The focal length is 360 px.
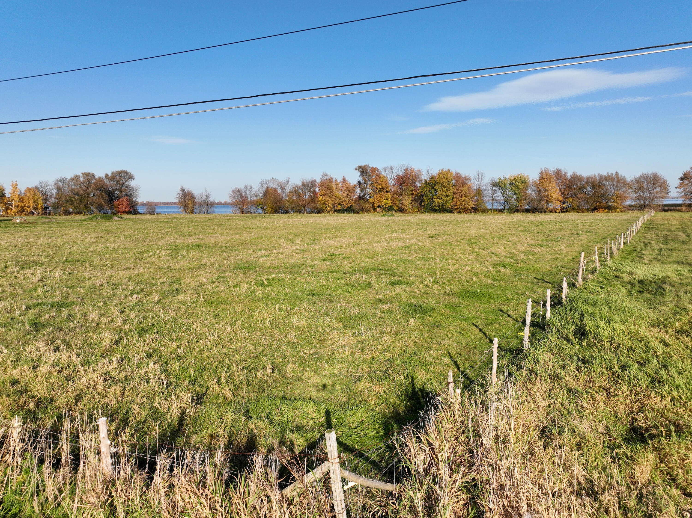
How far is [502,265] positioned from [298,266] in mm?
11774

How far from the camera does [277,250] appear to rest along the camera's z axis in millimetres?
26312

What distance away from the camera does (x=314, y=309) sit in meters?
12.4

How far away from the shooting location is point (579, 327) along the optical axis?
9305 mm

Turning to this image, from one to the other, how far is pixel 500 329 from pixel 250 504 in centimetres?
890

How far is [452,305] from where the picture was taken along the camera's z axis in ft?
42.8

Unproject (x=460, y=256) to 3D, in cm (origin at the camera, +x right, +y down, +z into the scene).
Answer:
(755, -14, 2338)

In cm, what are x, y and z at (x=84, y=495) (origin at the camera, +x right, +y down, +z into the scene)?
(-286, 258, 388)

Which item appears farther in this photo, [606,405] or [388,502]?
[606,405]

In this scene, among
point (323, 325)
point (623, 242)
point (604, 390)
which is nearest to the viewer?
point (604, 390)

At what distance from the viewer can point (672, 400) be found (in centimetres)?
576

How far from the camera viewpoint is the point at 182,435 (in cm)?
580

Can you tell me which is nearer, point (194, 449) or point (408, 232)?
point (194, 449)

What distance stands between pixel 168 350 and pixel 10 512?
5110mm

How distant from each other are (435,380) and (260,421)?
3701 mm

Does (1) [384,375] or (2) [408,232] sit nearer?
(1) [384,375]

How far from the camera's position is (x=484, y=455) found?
4242 mm

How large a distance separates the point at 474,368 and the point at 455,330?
235 centimetres

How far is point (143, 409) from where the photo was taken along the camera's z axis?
6344 mm

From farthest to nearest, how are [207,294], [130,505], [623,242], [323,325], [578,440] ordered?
1. [623,242]
2. [207,294]
3. [323,325]
4. [578,440]
5. [130,505]

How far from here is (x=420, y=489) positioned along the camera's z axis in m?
4.09

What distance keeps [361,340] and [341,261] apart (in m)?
12.2

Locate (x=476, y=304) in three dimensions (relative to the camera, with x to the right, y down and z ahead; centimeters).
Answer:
(481, 169, 1306)
